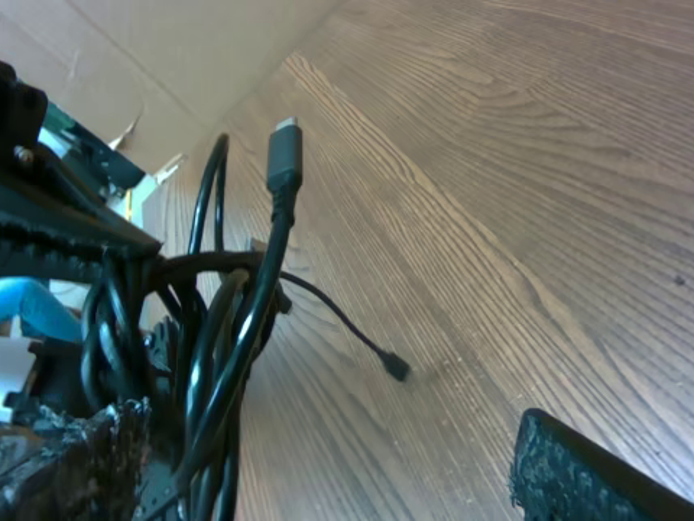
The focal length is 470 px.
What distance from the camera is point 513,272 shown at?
1.227ft

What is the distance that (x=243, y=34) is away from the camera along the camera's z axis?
32.79 inches

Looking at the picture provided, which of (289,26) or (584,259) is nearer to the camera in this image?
(584,259)

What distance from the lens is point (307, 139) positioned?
2.195 ft

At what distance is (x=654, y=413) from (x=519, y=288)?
0.120 meters

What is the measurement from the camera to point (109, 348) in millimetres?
143

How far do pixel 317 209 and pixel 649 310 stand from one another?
14.31 inches

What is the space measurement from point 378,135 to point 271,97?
0.327 metres

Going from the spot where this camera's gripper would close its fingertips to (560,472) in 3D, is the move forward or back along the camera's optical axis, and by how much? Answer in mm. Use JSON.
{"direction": "back", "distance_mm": 17}

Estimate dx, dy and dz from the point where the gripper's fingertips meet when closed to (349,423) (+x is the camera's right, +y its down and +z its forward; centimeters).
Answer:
(0.4, 10.2, 29.8)

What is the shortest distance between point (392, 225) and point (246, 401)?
0.234 metres

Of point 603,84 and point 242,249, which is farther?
point 242,249

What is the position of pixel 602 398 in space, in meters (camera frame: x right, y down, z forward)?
(0.159, 0.086, 0.295)

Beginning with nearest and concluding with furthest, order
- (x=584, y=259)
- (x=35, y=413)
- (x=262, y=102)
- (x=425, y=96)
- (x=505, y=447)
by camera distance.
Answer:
(x=505, y=447) → (x=584, y=259) → (x=35, y=413) → (x=425, y=96) → (x=262, y=102)

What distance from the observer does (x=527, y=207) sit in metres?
0.397

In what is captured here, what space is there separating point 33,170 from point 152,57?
0.741 metres

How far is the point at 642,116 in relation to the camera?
377 millimetres

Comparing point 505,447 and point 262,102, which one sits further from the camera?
point 262,102

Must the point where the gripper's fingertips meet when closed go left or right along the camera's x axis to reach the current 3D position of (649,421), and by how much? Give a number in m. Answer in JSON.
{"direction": "right", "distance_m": 0.178}

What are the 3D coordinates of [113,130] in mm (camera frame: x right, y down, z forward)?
(-430, -238, 847)

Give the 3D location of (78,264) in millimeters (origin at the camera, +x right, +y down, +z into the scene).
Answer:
(-90, 1, 154)

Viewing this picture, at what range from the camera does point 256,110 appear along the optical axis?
0.827 m

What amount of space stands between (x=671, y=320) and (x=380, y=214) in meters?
0.277

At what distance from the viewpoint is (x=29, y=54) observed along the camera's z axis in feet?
2.423

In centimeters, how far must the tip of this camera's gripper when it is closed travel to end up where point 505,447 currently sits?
26.0

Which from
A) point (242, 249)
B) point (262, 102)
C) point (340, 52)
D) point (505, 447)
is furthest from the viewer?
point (262, 102)

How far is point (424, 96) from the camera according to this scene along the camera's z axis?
1.839 ft
